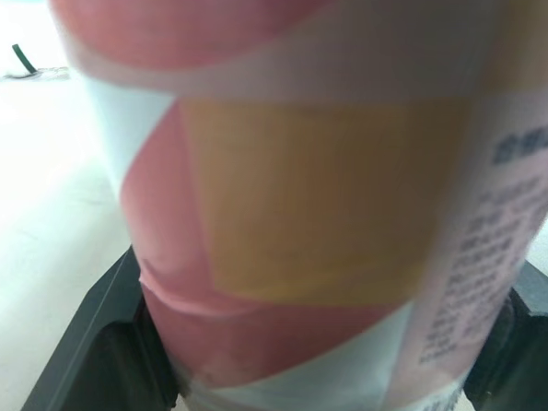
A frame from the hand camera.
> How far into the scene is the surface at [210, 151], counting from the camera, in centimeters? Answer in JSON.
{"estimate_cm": 4.7}
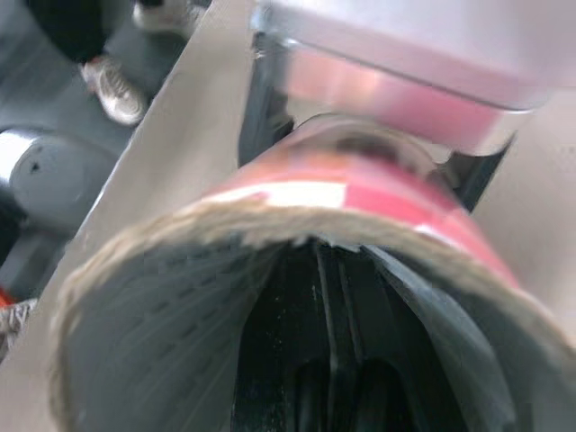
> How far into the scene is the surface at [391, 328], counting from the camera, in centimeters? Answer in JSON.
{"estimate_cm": 5.7}
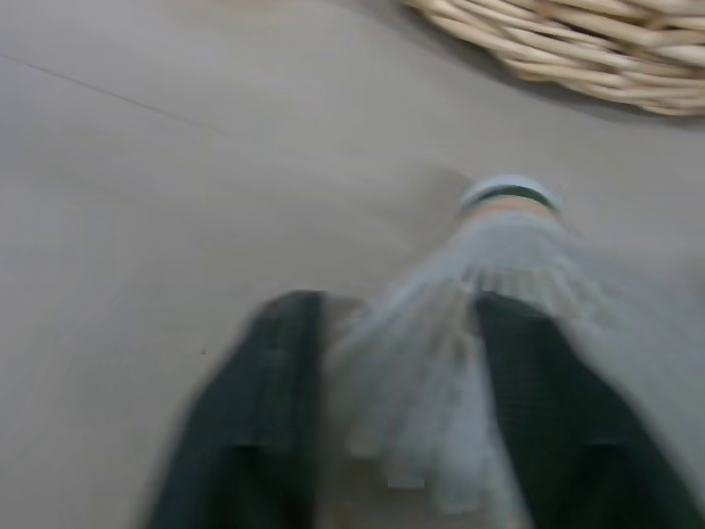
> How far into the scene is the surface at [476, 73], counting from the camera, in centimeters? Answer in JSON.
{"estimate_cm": 18.4}
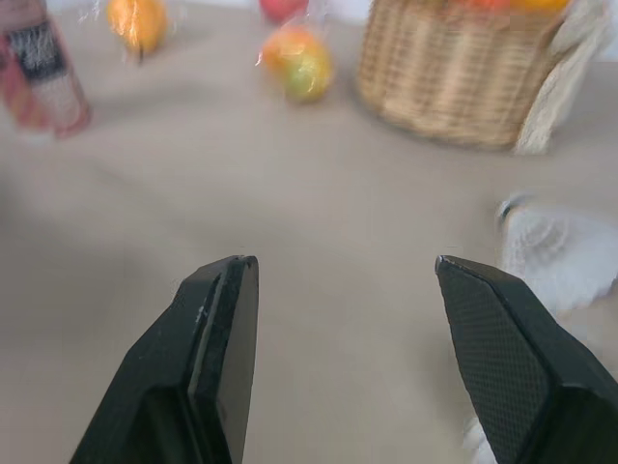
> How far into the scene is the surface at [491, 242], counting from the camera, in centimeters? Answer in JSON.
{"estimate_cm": 24.4}
